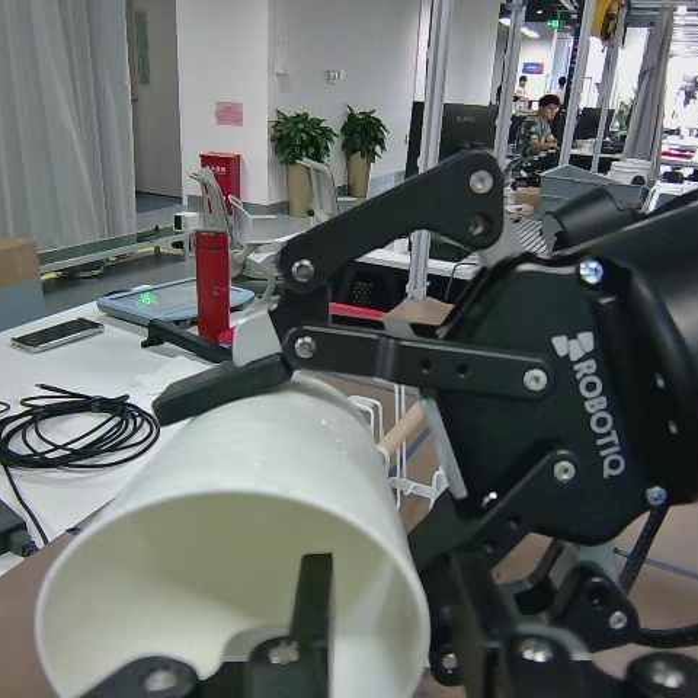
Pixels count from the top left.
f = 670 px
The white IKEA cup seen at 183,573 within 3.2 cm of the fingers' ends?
no

